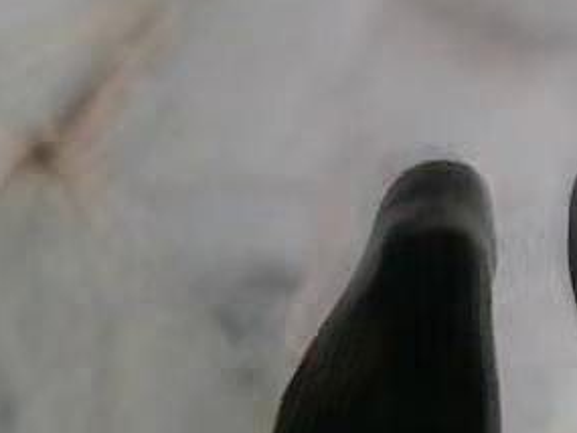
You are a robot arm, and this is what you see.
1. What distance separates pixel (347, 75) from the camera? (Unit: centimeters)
72.1
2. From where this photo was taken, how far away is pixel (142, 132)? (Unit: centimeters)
76.9
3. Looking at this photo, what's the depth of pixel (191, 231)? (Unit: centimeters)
72.6
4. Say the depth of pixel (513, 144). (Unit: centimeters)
65.4
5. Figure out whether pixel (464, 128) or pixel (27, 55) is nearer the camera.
pixel (464, 128)
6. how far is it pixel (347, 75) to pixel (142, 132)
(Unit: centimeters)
19.5
